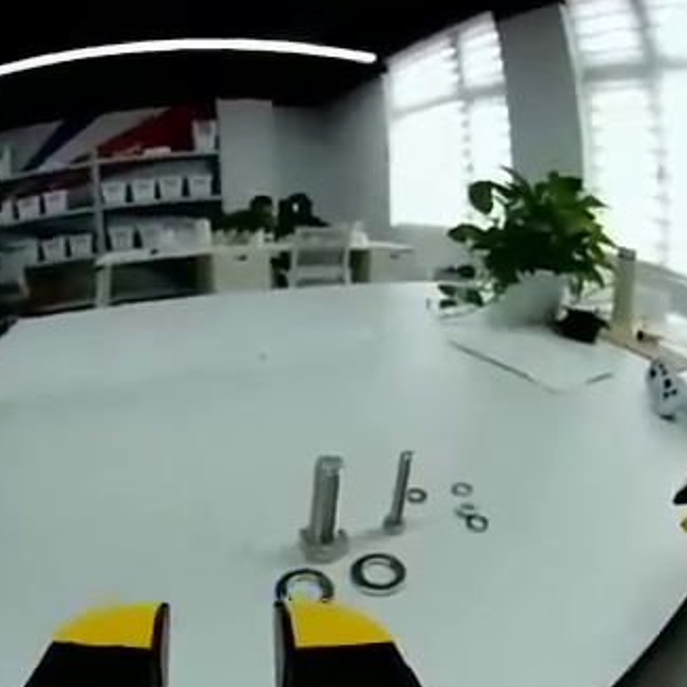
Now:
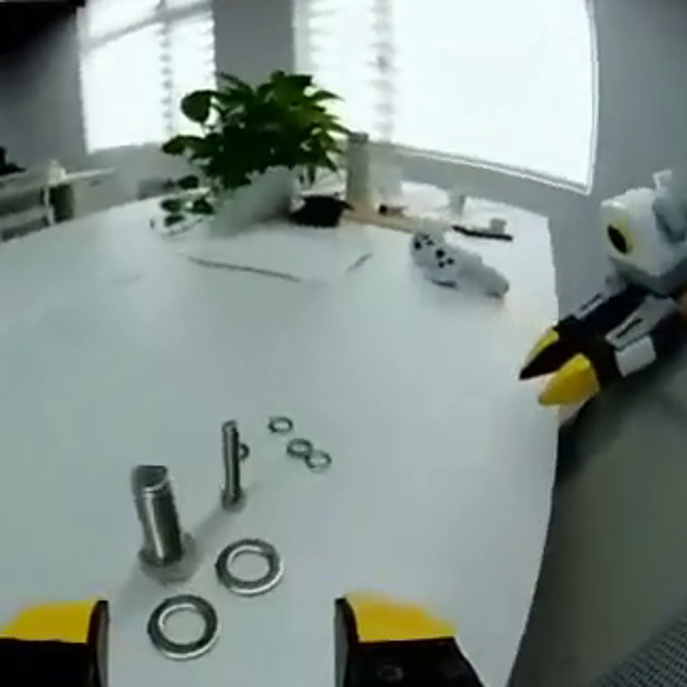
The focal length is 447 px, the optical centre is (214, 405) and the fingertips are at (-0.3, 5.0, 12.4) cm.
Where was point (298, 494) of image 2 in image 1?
[448, 540]
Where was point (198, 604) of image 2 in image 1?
[323, 582]
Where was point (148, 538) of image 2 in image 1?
[313, 516]
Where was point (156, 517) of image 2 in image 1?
[323, 497]
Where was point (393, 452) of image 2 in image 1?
[544, 537]
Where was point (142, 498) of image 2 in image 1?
[319, 479]
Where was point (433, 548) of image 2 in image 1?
[534, 621]
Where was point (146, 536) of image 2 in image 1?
[312, 514]
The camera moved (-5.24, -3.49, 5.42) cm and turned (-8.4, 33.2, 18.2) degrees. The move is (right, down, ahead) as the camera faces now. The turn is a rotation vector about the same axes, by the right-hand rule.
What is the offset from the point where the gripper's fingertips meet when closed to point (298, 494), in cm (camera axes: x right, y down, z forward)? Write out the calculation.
Match in image 1: (448, 540)
Lens distortion: too large to triangulate
Estimated depth ≈ 27.5 cm
Right of the camera ≈ 5.3 cm
Down from the camera ≈ 5.6 cm
Offset = (right, down, depth) − fingertips = (5.3, 5.6, 27.5) − (-0.3, 5.0, 12.4) = (5.6, 0.6, 15.1) cm
Would closing now pinch that exact spot? no
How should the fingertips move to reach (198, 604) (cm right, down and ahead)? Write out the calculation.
Match in image 1: (323, 582)
Lens distortion: too large to triangulate
Estimated depth ≈ 21.5 cm
Right of the camera ≈ -0.8 cm
Down from the camera ≈ 10.3 cm
Offset = (right, down, depth) − fingertips = (-0.8, 10.3, 21.5) − (-0.3, 5.0, 12.4) = (-0.5, 5.3, 9.1) cm
Would closing now pinch that exact spot? no
